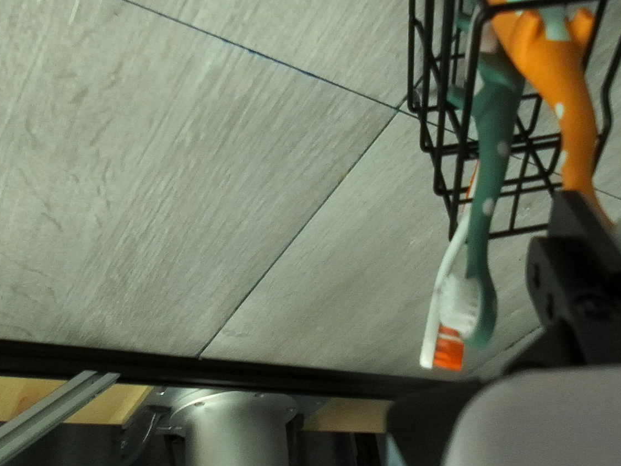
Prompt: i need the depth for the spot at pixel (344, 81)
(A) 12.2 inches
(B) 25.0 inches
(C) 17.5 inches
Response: A

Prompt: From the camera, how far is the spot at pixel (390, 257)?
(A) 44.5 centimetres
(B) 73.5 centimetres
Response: A

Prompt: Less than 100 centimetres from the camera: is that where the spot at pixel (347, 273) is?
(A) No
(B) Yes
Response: B

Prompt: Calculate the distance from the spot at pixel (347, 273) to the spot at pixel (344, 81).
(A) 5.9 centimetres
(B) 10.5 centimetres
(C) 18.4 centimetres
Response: C

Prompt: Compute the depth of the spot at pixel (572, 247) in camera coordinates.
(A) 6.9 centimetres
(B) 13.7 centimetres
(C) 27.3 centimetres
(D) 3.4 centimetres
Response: B

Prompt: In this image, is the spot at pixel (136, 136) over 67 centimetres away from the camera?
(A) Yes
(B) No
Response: B

